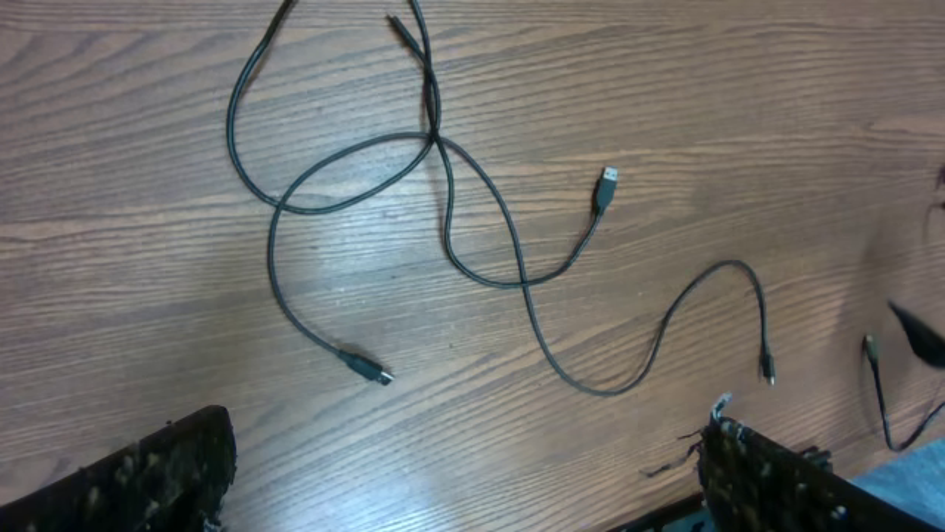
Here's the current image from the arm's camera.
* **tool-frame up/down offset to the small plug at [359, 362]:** Down by 16.7 centimeters.
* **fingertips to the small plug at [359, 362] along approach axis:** 24.1 centimeters.
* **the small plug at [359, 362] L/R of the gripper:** Left.
